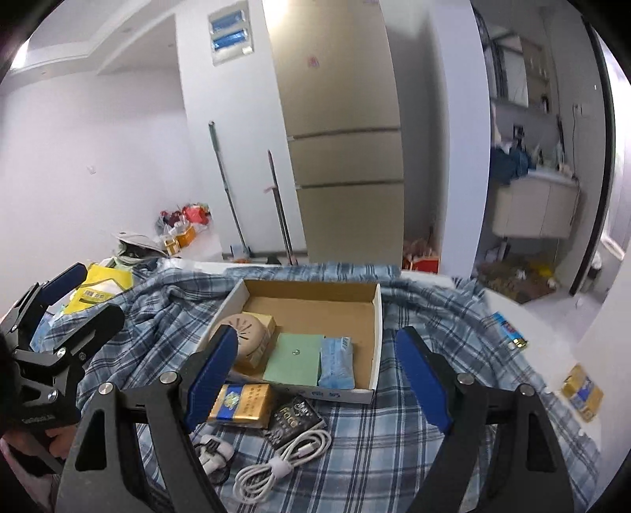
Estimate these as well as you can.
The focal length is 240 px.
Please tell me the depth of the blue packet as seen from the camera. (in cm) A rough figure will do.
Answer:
28
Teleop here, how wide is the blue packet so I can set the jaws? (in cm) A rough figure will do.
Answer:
4
